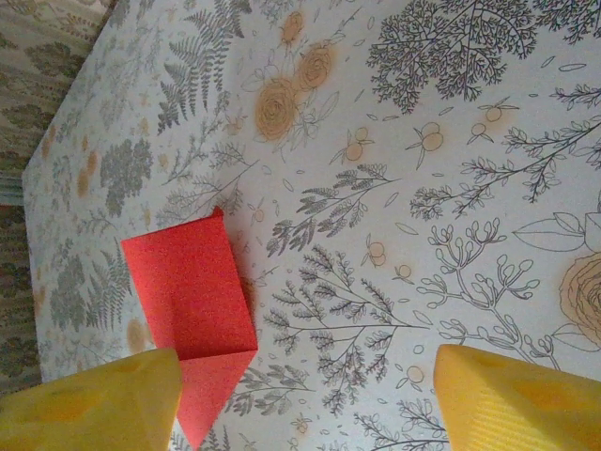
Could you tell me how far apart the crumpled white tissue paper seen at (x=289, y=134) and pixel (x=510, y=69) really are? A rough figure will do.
crumpled white tissue paper not visible
Does this frame include the paper? Write 1 for yes and 0 for no.
1
What's the z-distance of pixel (x=294, y=246) from the camera? A rough figure will do.
25 centimeters
